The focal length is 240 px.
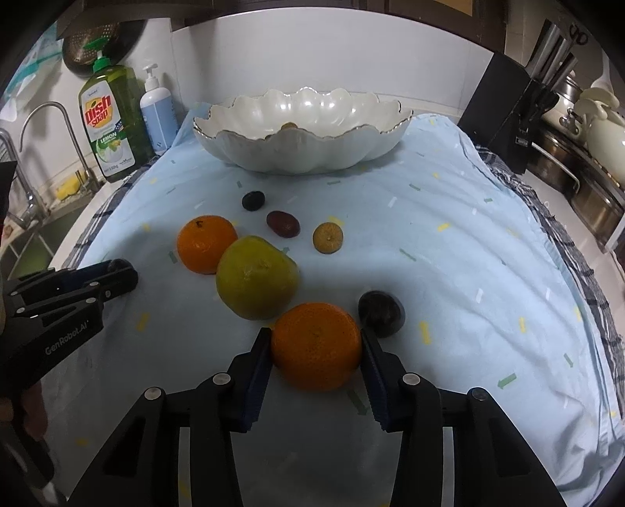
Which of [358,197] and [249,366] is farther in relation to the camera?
[358,197]

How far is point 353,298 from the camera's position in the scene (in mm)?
152

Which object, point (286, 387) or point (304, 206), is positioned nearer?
point (286, 387)

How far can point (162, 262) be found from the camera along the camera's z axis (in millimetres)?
174

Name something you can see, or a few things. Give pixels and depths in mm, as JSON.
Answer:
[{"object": "large yellow-green citrus", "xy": [256, 283], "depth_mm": 119}, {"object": "dark red oblong date", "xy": [282, 224], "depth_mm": 186}, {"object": "white scalloped gold-rimmed bowl", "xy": [324, 156], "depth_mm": 204}, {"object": "small tan round fruit", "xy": [327, 237], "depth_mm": 169}, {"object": "pale blue speckled cloth", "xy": [448, 218], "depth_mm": 203}, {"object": "small dark berry", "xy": [252, 200], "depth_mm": 210}]

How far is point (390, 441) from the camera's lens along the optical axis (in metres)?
0.094

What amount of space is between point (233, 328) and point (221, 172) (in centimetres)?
20.7

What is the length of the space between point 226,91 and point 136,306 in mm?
408

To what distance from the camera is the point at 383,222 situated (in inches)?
7.80

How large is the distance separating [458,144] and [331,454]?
464mm

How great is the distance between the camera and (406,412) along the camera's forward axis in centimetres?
6.0

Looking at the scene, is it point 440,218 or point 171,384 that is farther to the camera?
point 440,218

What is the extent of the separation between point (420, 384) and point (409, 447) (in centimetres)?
2.7

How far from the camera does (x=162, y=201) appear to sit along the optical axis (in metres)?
0.230

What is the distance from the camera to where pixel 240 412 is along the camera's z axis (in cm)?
6.0

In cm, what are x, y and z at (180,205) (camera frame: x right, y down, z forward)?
(-14.5, -6.8, 22.3)

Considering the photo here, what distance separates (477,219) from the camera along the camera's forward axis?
0.670 ft

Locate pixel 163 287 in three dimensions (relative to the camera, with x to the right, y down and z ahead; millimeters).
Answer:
(-118, 14, 158)
